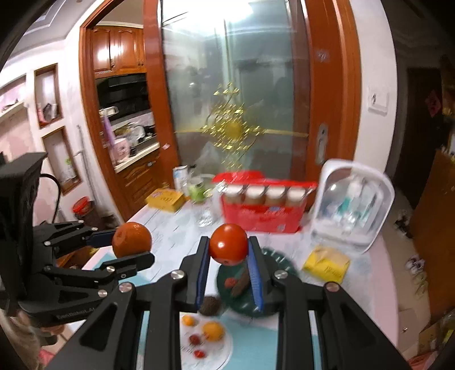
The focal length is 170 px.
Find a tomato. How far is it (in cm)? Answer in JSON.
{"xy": [228, 247], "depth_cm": 11.0}
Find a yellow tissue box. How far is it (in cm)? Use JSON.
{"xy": [327, 263], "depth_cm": 42.0}
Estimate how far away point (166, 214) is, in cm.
77.2
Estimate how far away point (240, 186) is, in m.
0.56
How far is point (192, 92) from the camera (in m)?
0.64
